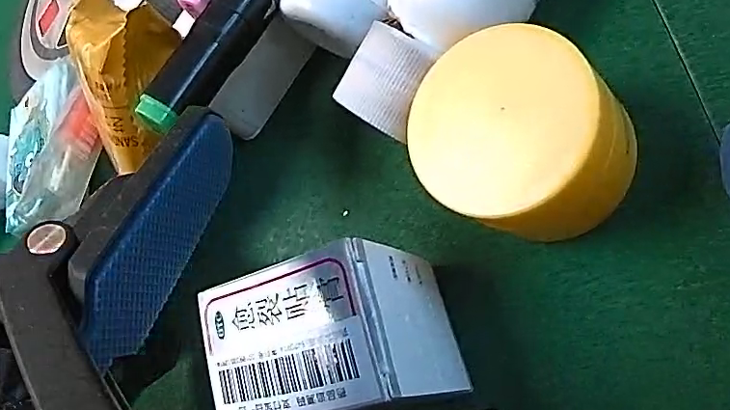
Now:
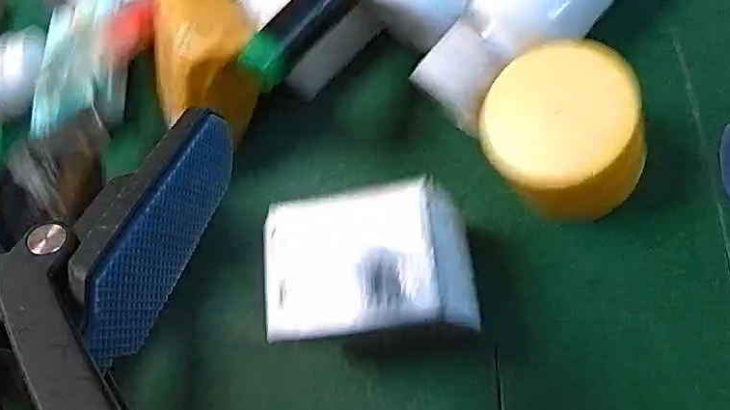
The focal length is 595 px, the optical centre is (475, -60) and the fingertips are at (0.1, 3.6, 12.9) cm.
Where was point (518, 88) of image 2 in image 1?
[445, 95]
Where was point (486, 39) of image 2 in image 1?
[405, 38]
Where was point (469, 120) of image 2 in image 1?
[399, 143]
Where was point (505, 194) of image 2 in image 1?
[465, 224]
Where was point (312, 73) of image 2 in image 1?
[247, 109]
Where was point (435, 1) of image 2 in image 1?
[349, 3]
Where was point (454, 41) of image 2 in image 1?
[371, 49]
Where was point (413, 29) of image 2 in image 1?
[335, 40]
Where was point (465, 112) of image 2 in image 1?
[393, 134]
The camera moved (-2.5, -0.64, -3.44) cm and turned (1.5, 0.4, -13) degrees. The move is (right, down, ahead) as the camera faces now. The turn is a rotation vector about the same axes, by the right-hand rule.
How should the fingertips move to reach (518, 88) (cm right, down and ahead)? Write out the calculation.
Match in image 1: (445, 95)
Lens distortion: small
Corrected for the turn = (445, 95) rotated by (-1.5, -0.4, 13) degrees = (405, 100)
Disparity in x = 405 - 518 = -113 px
Pixels from centre = 405 - 475 = -70 px
Depth = (focal length * move right - pixels from centre * move ahead) / disparity = (595 * (-2.5) - (-70) * (-3.44)) / (-113) = (-1487.5 - 240.8) / (-113) = -1728.3 / (-113) = 15.3 cm
Right of the camera = (x - centre x) * depth / focal length = (518 - 475) * 15.3 / 595 = 1.1 cm
Down from the camera = (y - centre y) * depth / focal length = (88 - (-60)) * 15.3 / 595 = 3.8 cm
From the fingertips = (right, down, depth) - fingertips = (1.1, 3.8, 15.3) - (0.1, 3.6, 12.9) = (1.0, 0.2, 2.4) cm
Would the fingertips close on that exact spot? no
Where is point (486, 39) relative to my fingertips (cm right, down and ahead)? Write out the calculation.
Match in image 1: (405, 38)
Lens distortion: small
Corrected for the turn = (405, 38) rotated by (-1.5, -0.4, 13) degrees = (378, 35)
Disparity in x = 378 - 486 = -108 px
Pixels from centre = 378 - 475 = -97 px
Depth = (focal length * move right - pixels from centre * move ahead) / disparity = (595 * (-2.5) - (-97) * (-3.44)) / (-108) = (-1487.5 - 333.68) / (-108) = -1821.18 / (-108) = 16.9 cm
Right of the camera = (x - centre x) * depth / focal length = (486 - 475) * 16.9 / 595 = 0.3 cm
Down from the camera = (y - centre y) * depth / focal length = (39 - (-60)) * 16.9 / 595 = 2.8 cm
From the fingertips = (right, down, depth) - fingertips = (0.3, 2.8, 16.9) - (0.1, 3.6, 12.9) = (0.2, -0.8, 4.0) cm
Would the fingertips close on that exact spot? no
